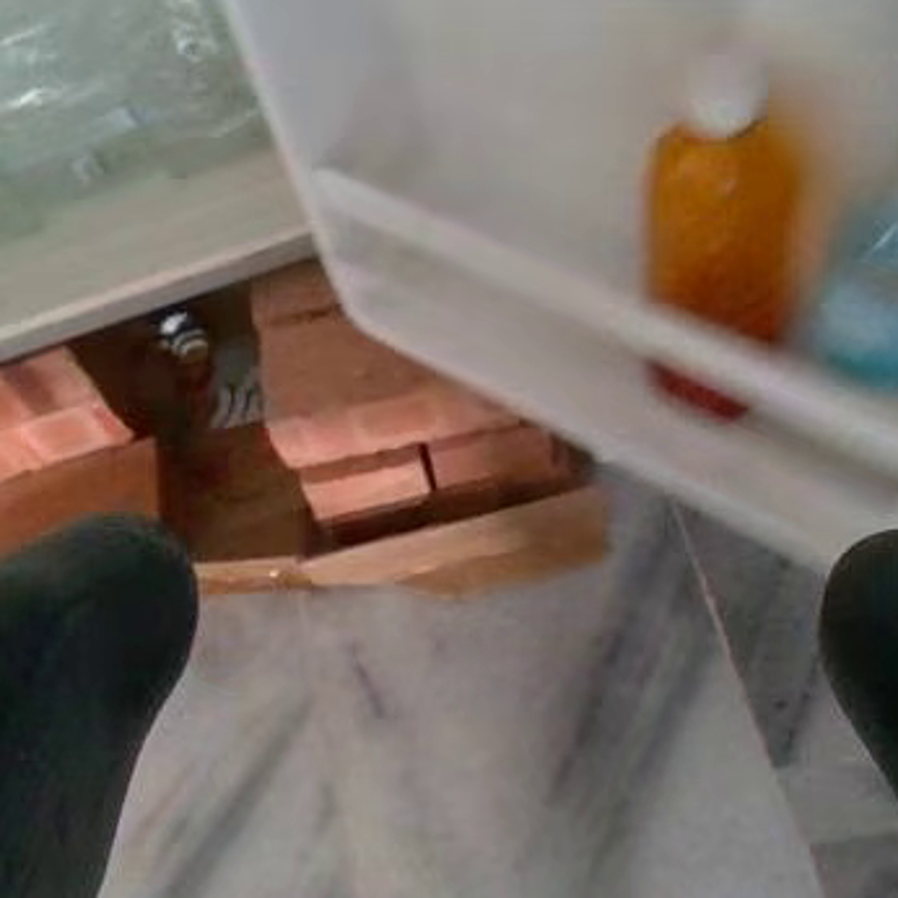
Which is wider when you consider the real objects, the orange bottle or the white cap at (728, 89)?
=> The orange bottle
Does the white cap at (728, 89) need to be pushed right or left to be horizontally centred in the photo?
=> Left
